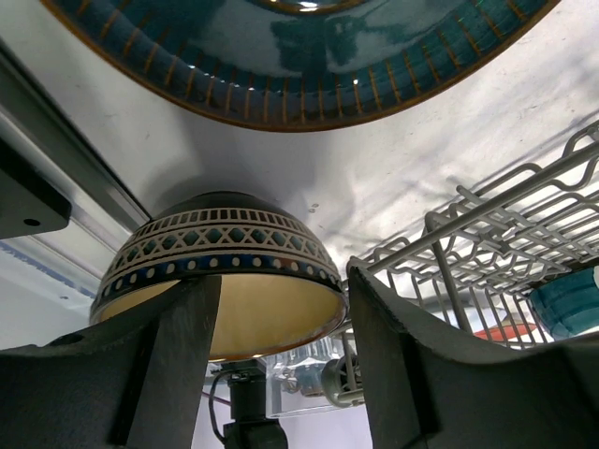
What's the camera's distance to the surface at (216, 141) (centimetres)? Tell me briefly.
Maybe 15.1 cm.
Which object lies further away from the lens, the surface at (271, 193) or the surface at (520, 32)? Answer in a sentence.
The surface at (271, 193) is deeper.
Checking: how far is the surface at (286, 227) from the surface at (271, 193) (centimetres)? Answer in a sentence.
My estimate is 3.8 cm.
Quick one: depth of the surface at (286, 227) (centimetres)? Tell me briefly.
15.3 cm from the camera.
the surface at (255, 324) vs the surface at (60, 330), which is further away
Tell me briefly.
Farther: the surface at (60, 330)
Straight-line distance, the surface at (321, 319) to the surface at (216, 141) (centimetres)? Tell me briefly.
Roughly 10.2 cm in a straight line.
